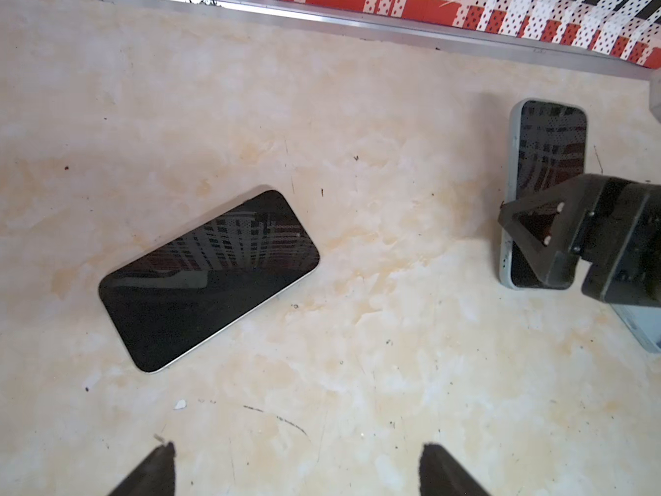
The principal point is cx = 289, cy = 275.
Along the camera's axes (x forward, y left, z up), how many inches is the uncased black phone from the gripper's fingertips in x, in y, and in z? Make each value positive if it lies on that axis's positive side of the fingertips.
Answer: [5.6, 2.4, 1.9]
